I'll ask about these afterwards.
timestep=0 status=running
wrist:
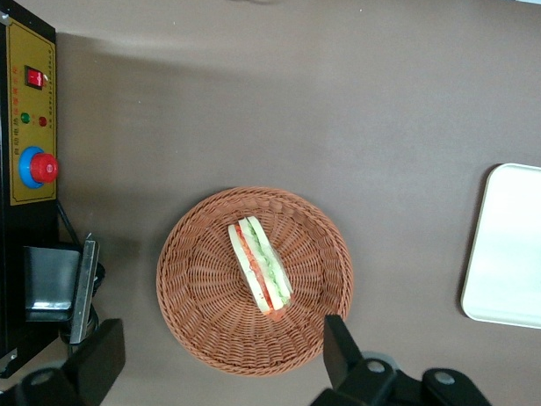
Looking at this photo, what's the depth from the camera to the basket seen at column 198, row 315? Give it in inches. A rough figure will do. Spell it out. Twenty-one inches
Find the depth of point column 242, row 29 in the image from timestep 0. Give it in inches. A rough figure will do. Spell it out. Twenty inches
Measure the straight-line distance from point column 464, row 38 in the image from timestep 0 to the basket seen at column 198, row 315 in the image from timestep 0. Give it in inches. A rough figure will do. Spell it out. Twenty-four inches
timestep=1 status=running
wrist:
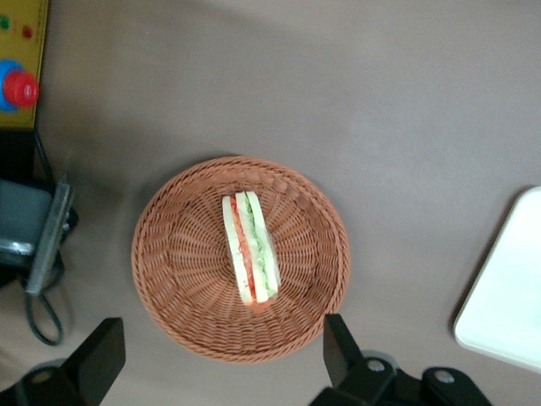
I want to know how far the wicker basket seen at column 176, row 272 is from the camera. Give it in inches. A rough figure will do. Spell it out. Twenty inches
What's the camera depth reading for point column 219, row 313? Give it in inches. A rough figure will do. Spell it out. Twenty inches
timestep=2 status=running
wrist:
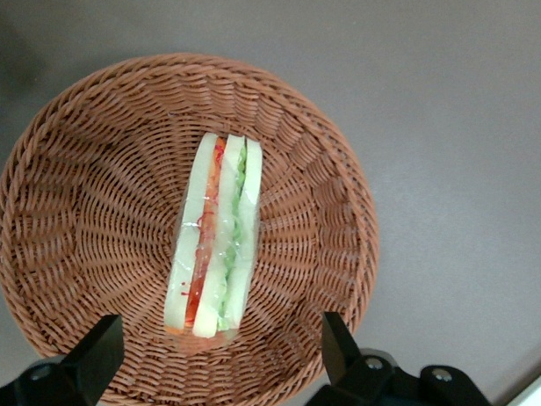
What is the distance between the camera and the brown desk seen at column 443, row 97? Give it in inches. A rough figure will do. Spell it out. Twelve inches
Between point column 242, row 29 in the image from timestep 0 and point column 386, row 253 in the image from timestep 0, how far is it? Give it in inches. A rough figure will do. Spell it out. Seventeen inches
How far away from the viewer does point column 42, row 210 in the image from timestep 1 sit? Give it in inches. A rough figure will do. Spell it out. Seventeen inches
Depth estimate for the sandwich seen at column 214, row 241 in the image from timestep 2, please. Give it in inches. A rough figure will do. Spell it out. Eight inches
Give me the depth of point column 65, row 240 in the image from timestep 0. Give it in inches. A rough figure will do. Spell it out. Twenty-two inches
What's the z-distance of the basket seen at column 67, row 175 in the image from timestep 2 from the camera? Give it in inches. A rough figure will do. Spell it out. Eleven inches
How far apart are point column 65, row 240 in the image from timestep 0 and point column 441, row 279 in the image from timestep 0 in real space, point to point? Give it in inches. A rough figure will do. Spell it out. Twenty-four inches
